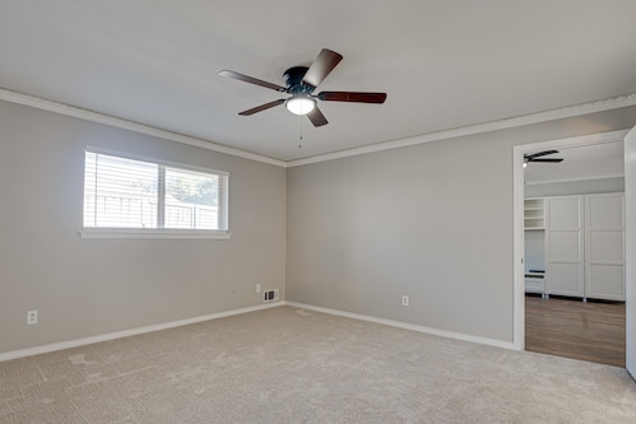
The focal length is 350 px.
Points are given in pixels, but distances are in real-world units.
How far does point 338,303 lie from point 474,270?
192 centimetres

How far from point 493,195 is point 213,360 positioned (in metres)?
3.39

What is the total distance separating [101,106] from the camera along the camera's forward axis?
337 cm

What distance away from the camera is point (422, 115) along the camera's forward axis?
384cm

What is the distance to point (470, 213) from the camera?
4.19 m

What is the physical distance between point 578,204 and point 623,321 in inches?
101

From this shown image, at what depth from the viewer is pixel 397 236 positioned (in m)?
4.70

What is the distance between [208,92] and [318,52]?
3.77 feet

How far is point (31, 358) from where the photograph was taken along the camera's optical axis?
287cm

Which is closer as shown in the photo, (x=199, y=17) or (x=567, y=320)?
(x=199, y=17)

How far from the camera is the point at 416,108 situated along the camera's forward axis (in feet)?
12.0

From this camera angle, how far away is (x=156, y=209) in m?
4.12

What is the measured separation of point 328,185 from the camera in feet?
17.8

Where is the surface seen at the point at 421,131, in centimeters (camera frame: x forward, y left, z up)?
(440, -121, 95)

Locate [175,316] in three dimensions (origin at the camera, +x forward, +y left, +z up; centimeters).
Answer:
(417, 179, -131)

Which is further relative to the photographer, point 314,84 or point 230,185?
point 230,185

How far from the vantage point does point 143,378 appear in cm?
258

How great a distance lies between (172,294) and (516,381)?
11.9ft

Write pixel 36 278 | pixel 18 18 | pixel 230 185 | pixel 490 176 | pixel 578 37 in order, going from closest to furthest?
pixel 18 18 → pixel 578 37 → pixel 36 278 → pixel 490 176 → pixel 230 185

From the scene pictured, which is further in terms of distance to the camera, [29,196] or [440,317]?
[440,317]

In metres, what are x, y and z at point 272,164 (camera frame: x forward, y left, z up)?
(5.69, 0.77, 0.75)

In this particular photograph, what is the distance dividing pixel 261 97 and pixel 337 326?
2867 millimetres

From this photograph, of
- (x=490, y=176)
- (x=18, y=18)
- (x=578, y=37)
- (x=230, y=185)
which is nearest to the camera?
(x=18, y=18)
